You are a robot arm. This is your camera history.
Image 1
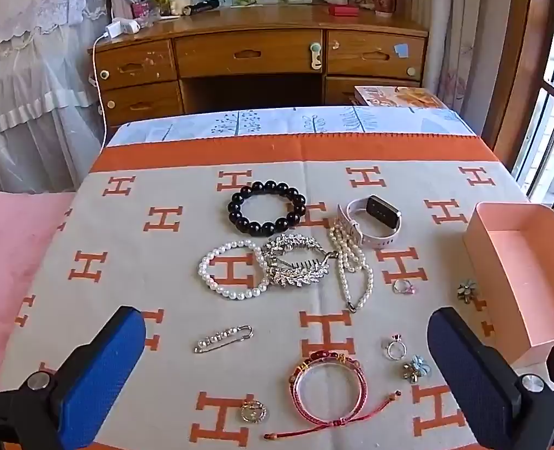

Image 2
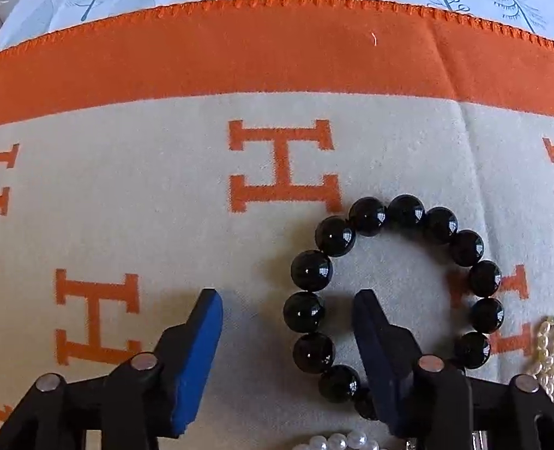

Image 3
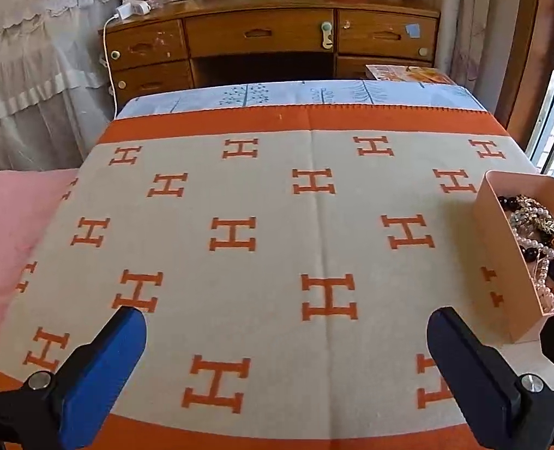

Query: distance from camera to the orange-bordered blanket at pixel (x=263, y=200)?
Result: I'd estimate 362mm.
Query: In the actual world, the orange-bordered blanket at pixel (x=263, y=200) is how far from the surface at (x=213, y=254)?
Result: Approximately 85mm.
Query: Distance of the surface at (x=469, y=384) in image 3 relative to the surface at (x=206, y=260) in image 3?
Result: Close to 265mm.
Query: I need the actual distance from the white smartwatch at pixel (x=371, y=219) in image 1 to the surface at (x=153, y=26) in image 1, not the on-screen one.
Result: About 1191mm, straight-line.
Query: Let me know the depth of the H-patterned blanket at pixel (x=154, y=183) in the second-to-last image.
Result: 133mm or so.
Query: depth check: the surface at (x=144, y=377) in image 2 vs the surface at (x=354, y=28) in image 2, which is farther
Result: That's the surface at (x=354, y=28) in image 2.
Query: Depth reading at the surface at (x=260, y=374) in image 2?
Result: 113mm or so.
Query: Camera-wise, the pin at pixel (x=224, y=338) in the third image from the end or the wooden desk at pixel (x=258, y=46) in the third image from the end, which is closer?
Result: The closer one is the pin.
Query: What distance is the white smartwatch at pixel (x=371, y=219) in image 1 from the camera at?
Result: 377mm from the camera.
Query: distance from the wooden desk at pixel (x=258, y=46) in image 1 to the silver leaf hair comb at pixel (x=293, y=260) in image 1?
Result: The distance is about 877mm.
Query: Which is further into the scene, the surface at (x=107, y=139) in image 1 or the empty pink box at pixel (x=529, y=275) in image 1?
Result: The surface at (x=107, y=139) in image 1, by depth.
